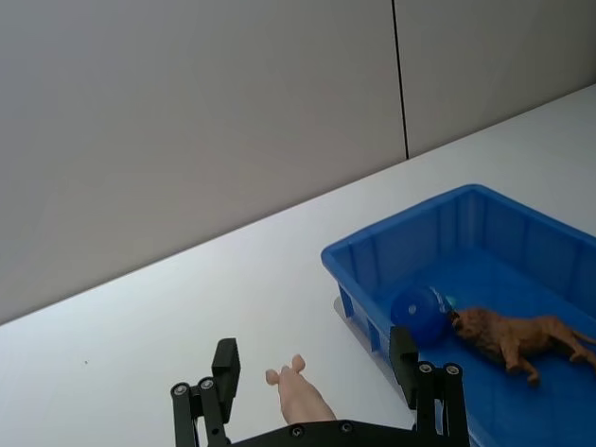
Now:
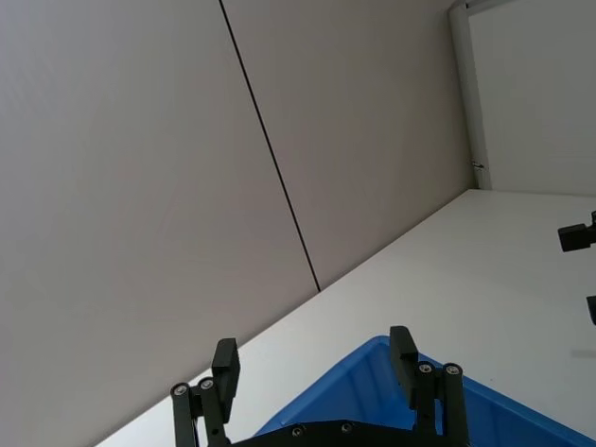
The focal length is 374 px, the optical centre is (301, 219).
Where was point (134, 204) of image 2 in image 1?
[255, 28]
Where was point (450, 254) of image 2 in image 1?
[560, 142]
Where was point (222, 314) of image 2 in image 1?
[316, 157]
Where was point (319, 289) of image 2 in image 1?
[407, 156]
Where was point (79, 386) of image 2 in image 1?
[192, 190]
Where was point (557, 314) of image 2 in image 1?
out of view
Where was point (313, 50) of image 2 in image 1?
out of view
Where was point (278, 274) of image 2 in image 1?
[374, 131]
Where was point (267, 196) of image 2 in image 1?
[379, 45]
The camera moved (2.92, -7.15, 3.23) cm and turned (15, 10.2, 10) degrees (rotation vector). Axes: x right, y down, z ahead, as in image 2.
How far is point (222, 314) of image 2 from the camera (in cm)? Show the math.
Same point in image 1: (316, 157)
Lens distortion: small
Without the rotation = (316, 157) rotated by (-15, -10.2, -10) degrees = (247, 259)
Shift in y = 259 - 314 = -55 px
Pixels from centre = 259 - 219 = 40 px
Depth = (focal length · move down - pixels from centre · move ahead) / shift = (374 · (-7.15) - 40 · 3.23) / (-55) = (-2674.1 - 129.2) / (-55) = -2803.3 / (-55) = 51.0 cm
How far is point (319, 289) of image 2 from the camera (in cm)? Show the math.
Same point in image 1: (407, 156)
Lens distortion: small
Without the rotation = (407, 156) rotated by (-15, -10.2, -10) degrees = (333, 244)
Shift in y = 244 - 289 = -45 px
Pixels from centre = 244 - 219 = 25 px
Depth = (focal length · move down - pixels from centre · move ahead) / shift = (374 · (-7.15) - 25 · 3.23) / (-45) = (-2674.1 - 80.75) / (-45) = -2754.85 / (-45) = 61.2 cm
